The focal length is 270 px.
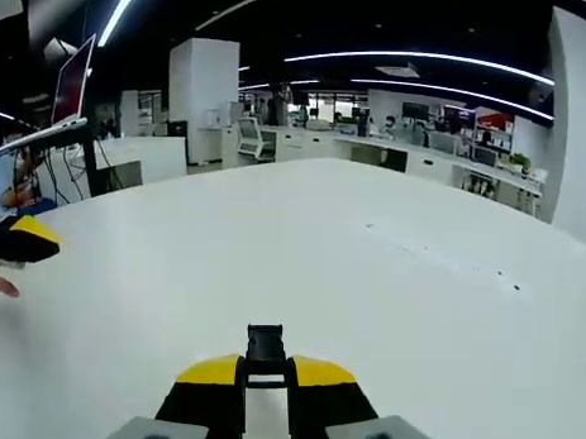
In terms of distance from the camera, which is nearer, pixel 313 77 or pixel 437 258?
pixel 437 258

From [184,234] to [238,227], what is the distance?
72mm

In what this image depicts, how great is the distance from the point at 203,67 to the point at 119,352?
196.63 inches

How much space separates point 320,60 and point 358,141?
3179mm

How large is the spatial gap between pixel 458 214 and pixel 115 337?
57.7 cm

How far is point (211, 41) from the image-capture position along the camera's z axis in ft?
12.923

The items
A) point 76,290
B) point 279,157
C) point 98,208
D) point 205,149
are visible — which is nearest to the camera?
point 76,290

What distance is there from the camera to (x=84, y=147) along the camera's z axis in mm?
627

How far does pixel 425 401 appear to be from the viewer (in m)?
0.119

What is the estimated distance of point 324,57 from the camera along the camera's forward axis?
4312mm

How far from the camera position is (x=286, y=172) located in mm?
693

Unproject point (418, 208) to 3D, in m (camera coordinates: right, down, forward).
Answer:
(0.244, -0.026, 0.480)

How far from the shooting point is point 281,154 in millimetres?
2873

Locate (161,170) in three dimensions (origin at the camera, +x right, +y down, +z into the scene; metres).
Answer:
(-0.990, -0.395, 1.841)

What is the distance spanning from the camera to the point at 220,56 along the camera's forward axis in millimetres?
4135

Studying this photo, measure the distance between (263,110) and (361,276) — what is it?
4958 millimetres

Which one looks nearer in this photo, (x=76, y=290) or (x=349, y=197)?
(x=76, y=290)

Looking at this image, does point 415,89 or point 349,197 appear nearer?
point 349,197

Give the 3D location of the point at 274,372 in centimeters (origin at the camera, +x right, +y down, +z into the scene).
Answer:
(-0.8, 7.3, 11.3)

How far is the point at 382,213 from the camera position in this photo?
43.1 centimetres

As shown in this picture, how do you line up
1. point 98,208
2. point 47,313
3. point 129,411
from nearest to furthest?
point 129,411 → point 47,313 → point 98,208

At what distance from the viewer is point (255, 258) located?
27.1 cm

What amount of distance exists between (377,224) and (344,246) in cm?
9.9
